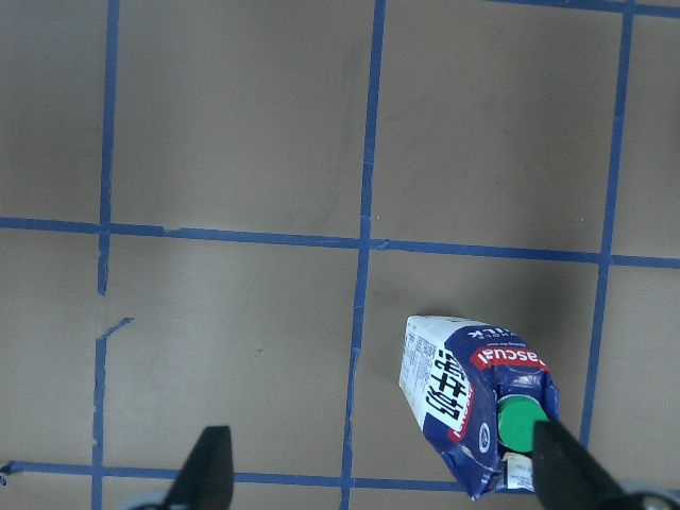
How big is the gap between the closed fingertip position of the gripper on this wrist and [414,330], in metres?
0.294

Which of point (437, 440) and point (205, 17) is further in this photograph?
point (205, 17)

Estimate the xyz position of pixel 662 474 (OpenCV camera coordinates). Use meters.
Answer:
(0.329, 0.232, 0.506)

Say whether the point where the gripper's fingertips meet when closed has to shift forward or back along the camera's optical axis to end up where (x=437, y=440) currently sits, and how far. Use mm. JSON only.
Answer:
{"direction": "forward", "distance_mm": 194}

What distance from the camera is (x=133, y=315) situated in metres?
0.470

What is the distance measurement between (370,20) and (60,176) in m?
0.323

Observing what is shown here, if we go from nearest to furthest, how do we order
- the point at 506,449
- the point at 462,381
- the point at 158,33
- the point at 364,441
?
1. the point at 506,449
2. the point at 462,381
3. the point at 158,33
4. the point at 364,441

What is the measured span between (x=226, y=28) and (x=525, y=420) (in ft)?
1.338

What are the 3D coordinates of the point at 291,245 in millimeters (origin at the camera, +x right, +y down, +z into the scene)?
(-52, -6, 471)

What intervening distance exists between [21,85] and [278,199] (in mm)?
256

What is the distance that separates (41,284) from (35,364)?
0.259ft

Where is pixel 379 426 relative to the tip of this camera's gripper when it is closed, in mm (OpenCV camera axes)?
(23, 115, 330)

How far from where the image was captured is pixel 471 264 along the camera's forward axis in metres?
0.480

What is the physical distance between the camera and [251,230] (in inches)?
18.44

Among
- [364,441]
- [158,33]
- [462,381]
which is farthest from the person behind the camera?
[364,441]

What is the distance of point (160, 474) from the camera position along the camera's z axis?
0.485 meters

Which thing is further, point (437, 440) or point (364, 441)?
point (364, 441)

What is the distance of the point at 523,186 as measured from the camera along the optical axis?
476 millimetres

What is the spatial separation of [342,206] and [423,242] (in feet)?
0.281

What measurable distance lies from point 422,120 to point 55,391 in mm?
438

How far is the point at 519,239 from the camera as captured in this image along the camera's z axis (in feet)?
1.574

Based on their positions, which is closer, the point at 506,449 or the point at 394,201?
the point at 506,449

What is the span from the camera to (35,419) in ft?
1.556

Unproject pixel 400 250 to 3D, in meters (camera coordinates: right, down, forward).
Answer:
(0.052, -0.001, 0.476)

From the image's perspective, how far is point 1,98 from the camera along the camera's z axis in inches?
17.64

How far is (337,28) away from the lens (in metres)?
0.456

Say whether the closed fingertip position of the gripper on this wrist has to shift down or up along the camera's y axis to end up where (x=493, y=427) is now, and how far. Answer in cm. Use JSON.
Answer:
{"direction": "down", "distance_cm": 4.6}
